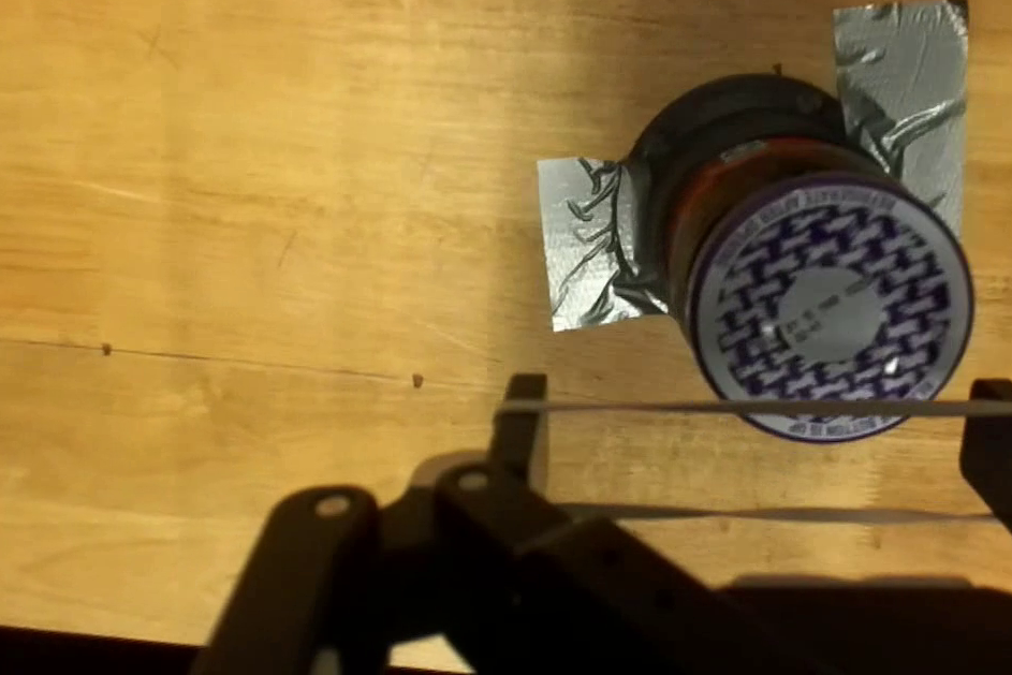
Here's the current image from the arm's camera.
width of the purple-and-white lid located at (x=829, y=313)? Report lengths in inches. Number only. 2.5
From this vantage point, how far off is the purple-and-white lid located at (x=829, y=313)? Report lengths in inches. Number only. 7.1
